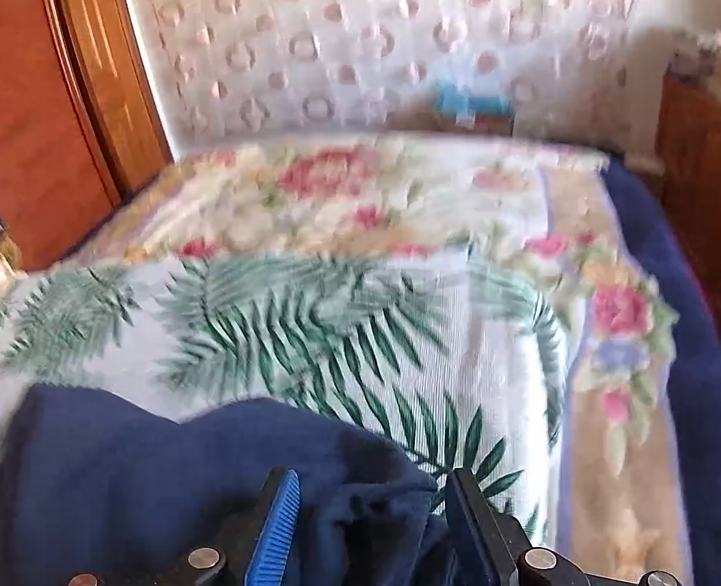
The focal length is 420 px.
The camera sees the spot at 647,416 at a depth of 42.6cm.
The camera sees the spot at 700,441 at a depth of 38.2cm.
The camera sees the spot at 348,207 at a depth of 87.8cm.
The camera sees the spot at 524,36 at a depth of 146.1cm.
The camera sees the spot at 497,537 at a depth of 7.4cm.
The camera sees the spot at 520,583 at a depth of 6.2cm.
